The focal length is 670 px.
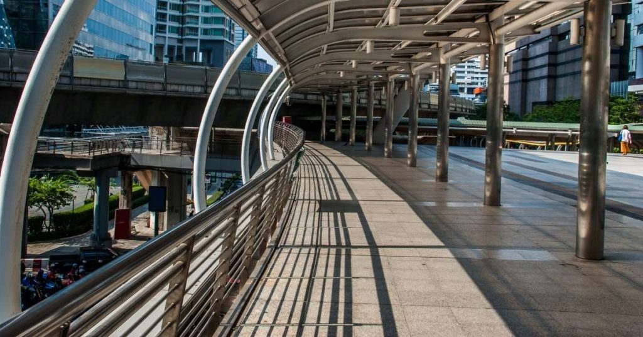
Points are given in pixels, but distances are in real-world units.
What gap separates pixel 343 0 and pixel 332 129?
5866 centimetres

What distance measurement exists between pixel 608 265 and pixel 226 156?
33.4 m

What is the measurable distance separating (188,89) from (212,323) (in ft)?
80.3

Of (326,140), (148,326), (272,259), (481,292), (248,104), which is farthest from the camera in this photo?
(326,140)

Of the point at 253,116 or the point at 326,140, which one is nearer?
the point at 253,116

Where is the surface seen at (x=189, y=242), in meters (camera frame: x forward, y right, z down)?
(3.19, -0.63, 0.35)

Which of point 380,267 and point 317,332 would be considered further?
point 380,267

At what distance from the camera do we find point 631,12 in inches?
2596

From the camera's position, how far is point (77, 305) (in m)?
1.91

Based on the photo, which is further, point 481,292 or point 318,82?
point 318,82

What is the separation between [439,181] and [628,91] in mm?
55493

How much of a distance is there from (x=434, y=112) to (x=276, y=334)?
52600 mm

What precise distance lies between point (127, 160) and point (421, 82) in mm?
19025

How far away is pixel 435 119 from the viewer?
63.0m

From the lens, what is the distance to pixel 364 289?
5.46 m

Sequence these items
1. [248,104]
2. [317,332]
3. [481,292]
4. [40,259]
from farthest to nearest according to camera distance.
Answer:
[248,104] > [40,259] > [481,292] > [317,332]

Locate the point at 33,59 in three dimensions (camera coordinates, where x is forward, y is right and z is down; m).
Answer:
(23.78, -10.26, -3.88)

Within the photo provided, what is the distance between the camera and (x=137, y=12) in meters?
67.5

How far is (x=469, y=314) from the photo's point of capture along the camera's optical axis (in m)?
4.85

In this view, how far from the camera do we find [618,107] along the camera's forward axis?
5622cm

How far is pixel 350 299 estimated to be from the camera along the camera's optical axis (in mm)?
5094

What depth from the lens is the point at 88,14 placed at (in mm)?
3977

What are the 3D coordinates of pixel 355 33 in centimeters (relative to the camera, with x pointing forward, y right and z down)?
(1279, 64, -259)
